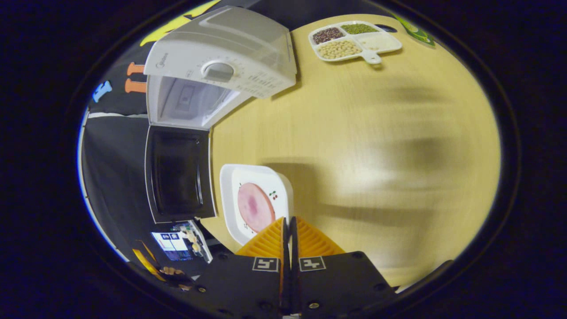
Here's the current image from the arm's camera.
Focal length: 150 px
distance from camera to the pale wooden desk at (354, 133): 6 inches
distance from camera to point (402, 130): 5 inches
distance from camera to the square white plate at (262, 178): 8 inches
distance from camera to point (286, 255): 3 inches
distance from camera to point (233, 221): 10 inches
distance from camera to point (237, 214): 10 inches
